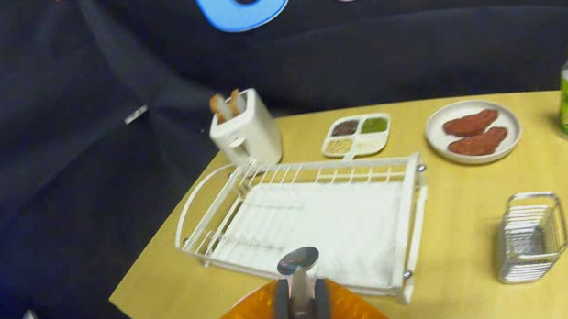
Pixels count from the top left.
Prompt: Is the toaster located at column 245, row 130 nearer than 30 centimetres to the camera or not? Answer yes or no.
Response: no

Prompt: Camera distance of the divided tray located at column 355, row 135? I need it in cm.
Response: 68.2

Prompt: Give an estimate of the distance between the toaster located at column 245, row 130 and the basket located at column 529, row 236. I need it in cm.
Response: 57.7

Prompt: How far do you reckon the dish rack located at column 306, row 214 is from the surface at column 491, row 189? I need it in cm.
Response: 33.1

Prompt: What's the distance to the surface at column 491, row 189 from the camera position? I need it in cm.
Response: 40.7

